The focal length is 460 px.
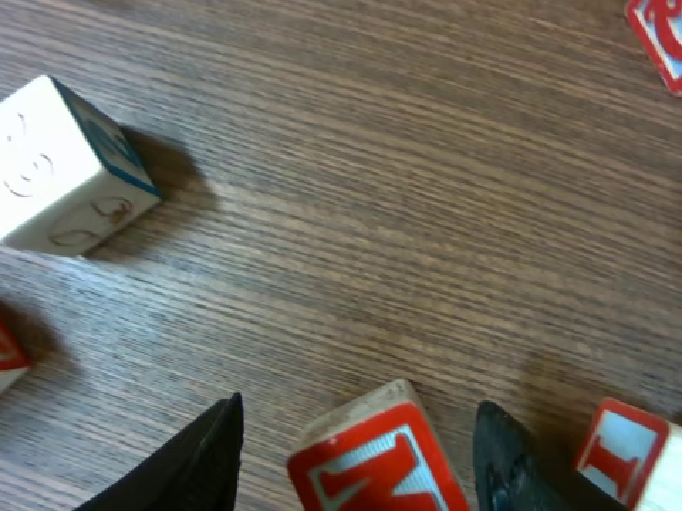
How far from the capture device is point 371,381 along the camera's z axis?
0.400 feet

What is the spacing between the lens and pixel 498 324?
12.0cm

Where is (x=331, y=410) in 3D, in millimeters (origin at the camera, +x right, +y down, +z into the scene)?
(-2, 41, 120)

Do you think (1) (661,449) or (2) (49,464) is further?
(2) (49,464)

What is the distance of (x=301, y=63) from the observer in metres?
0.133

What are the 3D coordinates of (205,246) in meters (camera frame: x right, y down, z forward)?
(-0.038, -0.003, 0.131)

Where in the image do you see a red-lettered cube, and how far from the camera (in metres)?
(647, 454), 0.090 metres

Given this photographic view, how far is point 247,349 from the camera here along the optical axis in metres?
0.126

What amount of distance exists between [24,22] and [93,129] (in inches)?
2.48

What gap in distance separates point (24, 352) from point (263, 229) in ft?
0.250

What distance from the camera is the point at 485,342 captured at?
120mm

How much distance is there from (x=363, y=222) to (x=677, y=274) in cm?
8.4

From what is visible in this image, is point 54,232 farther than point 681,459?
Yes

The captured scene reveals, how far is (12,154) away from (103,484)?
0.088m

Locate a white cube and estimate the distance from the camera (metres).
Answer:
[51,163], 0.106 metres

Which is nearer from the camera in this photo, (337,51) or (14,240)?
(14,240)

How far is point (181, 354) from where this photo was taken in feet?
0.420

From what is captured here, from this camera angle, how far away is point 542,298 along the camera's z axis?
0.119 meters

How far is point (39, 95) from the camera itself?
0.108m
